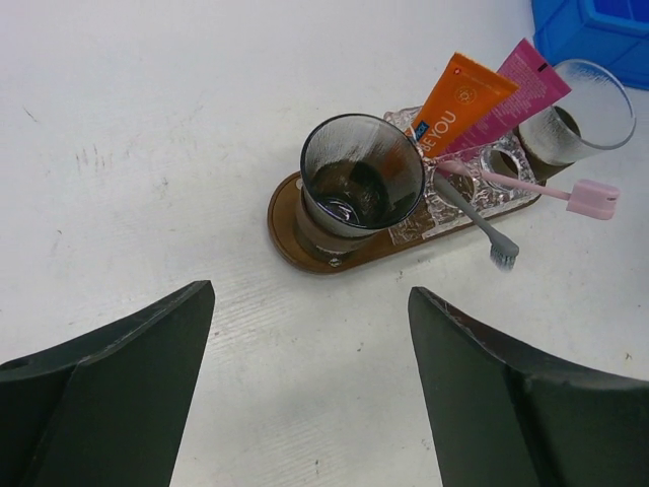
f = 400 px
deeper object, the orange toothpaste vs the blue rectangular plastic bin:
blue rectangular plastic bin
